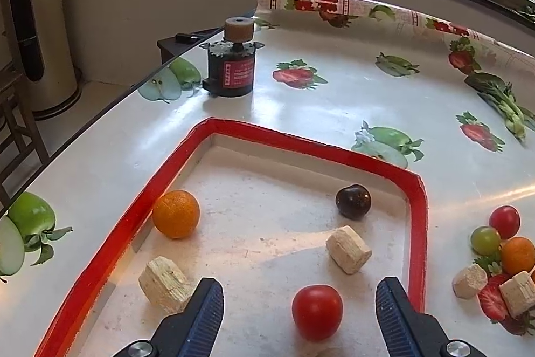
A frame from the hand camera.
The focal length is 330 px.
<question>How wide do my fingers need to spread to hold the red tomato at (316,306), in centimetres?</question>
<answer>Roughly 3.0 cm</answer>
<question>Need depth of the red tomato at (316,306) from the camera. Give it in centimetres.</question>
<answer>Roughly 18.7 cm</answer>
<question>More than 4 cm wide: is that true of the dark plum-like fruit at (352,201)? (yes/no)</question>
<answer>No</answer>
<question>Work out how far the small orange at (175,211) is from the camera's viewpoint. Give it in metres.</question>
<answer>Roughly 0.221 m</answer>
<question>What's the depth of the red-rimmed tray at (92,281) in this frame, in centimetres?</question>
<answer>Roughly 17.8 cm</answer>
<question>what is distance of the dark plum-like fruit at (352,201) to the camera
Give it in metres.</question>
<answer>Roughly 0.262 m</answer>
